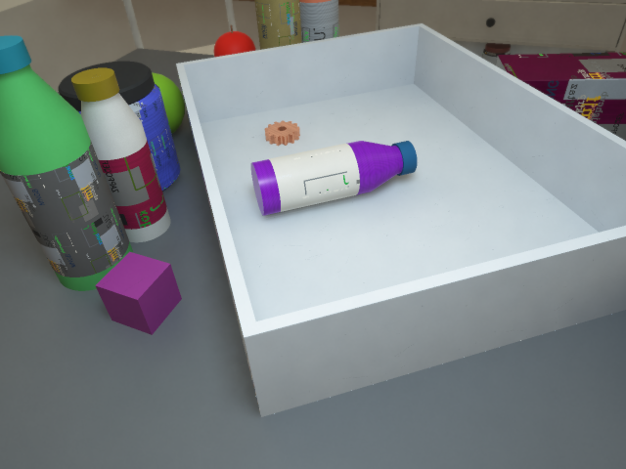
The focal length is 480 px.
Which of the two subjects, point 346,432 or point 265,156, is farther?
point 265,156

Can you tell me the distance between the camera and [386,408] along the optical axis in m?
0.28

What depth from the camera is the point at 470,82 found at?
507 mm

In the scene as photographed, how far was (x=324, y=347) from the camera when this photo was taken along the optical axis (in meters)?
0.26

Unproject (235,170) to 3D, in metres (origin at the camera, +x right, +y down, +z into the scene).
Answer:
(-0.080, -0.065, 0.485)

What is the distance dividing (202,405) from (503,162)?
1.174ft

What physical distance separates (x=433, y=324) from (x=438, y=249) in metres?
0.12

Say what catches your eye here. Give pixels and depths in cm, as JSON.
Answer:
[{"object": "bottle", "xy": [328, 174], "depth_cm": 40.4}, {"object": "box", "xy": [624, 89], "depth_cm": 46.6}, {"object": "gear", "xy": [282, 133], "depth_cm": 51.9}]

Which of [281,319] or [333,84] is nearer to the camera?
[281,319]

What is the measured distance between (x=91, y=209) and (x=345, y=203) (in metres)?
0.21

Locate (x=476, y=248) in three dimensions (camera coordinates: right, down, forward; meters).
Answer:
(0.128, 0.011, 0.380)

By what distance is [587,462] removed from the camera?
255 millimetres

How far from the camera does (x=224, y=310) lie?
345 millimetres

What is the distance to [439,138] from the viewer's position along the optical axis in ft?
1.69

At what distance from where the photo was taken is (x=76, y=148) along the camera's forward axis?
1.012ft

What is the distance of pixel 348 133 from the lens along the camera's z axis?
0.53 m

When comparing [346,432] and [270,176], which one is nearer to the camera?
[346,432]

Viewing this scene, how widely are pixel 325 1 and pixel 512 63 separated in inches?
9.41
